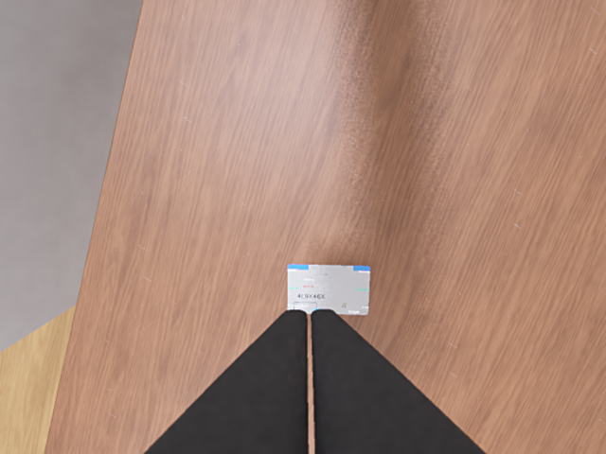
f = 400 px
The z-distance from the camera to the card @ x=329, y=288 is 17 inches.
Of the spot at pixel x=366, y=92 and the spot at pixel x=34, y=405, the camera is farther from the spot at pixel x=34, y=405.
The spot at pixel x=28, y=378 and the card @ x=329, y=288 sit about 62 inches from each other.
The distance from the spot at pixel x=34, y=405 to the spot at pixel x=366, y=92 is 69 inches.
